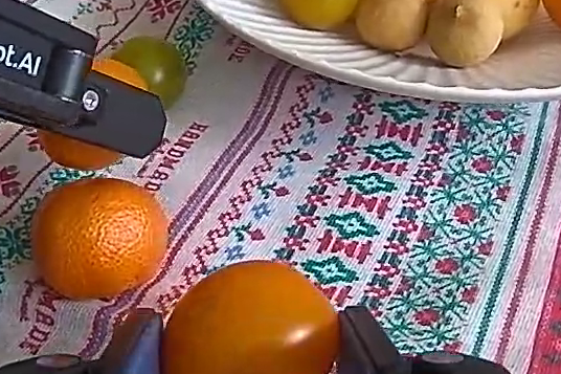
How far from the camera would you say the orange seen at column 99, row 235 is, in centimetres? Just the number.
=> 19.9
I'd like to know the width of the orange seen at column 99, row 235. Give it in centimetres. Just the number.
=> 3.7
